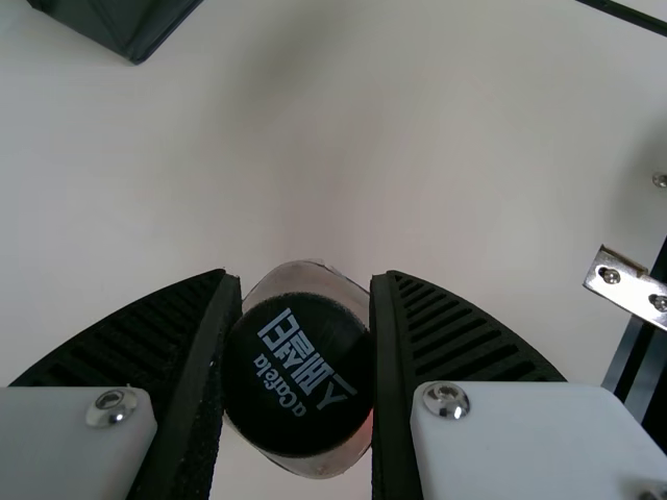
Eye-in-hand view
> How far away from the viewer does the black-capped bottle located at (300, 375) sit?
about 3.9 inches
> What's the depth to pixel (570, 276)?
about 12.1 inches
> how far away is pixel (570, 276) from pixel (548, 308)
about 1.3 inches
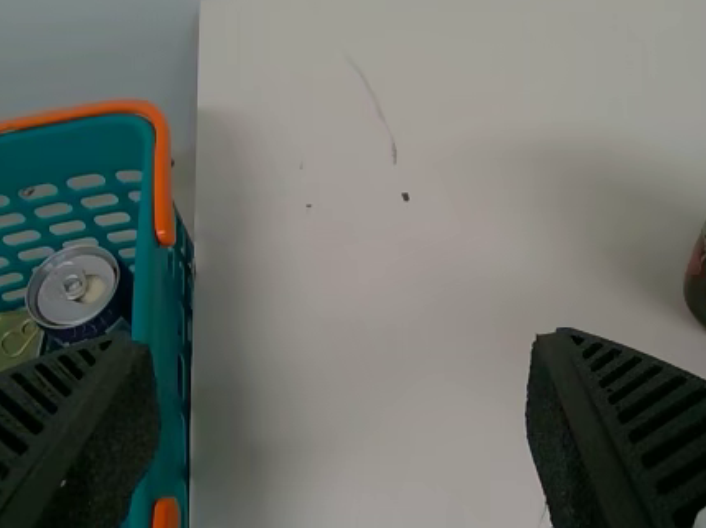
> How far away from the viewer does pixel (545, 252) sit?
about 13.8 inches
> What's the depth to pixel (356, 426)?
about 12.4 inches
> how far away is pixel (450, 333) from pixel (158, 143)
about 7.2 inches
